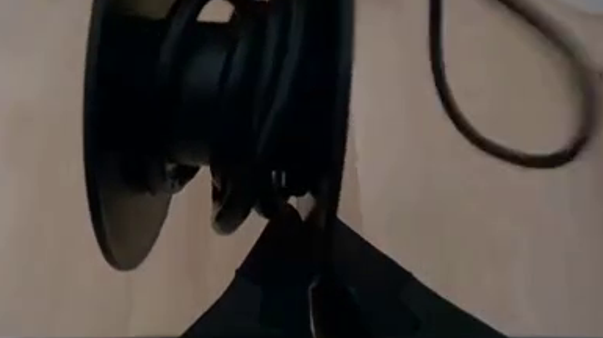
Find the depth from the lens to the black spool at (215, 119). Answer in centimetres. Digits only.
9.5
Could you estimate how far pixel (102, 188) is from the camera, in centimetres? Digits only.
9.0
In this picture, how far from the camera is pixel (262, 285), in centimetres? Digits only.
7.1
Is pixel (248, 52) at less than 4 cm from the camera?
nope
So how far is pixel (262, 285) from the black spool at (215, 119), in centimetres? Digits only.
3.7
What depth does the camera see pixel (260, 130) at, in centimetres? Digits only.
9.5
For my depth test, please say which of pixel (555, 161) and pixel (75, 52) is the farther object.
pixel (75, 52)
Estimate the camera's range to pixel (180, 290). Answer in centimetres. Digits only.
28.1
